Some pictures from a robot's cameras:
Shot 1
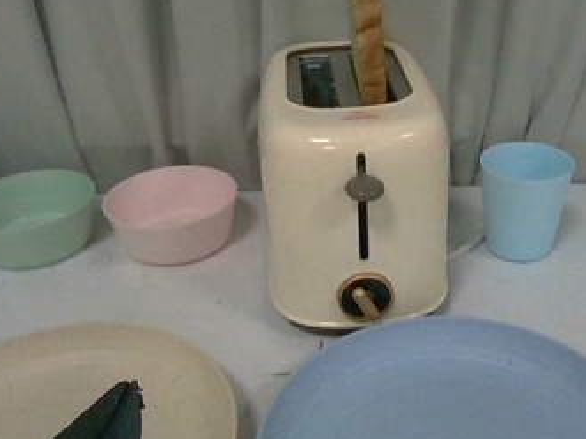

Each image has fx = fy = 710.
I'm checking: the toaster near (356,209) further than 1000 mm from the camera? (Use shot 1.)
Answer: No.
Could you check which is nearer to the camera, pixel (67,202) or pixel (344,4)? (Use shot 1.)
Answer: Pixel (344,4).
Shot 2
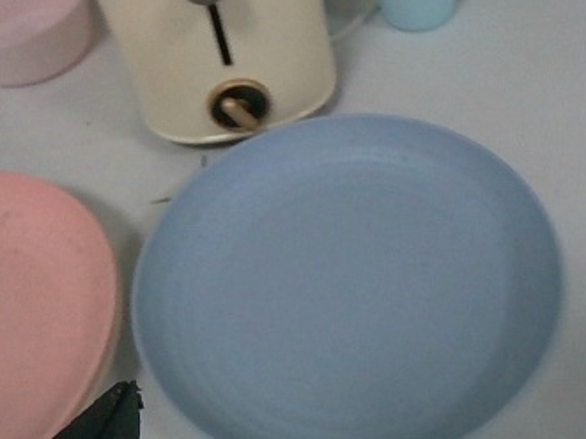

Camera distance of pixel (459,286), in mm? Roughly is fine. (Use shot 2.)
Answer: 376 mm.
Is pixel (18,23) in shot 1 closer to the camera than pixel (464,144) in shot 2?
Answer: No.
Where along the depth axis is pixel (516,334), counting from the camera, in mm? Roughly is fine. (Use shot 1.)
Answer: 467 mm.
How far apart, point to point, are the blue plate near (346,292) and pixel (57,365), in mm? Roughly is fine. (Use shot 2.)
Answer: 156 mm.
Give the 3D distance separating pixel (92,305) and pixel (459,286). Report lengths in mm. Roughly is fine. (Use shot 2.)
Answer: 198 mm.
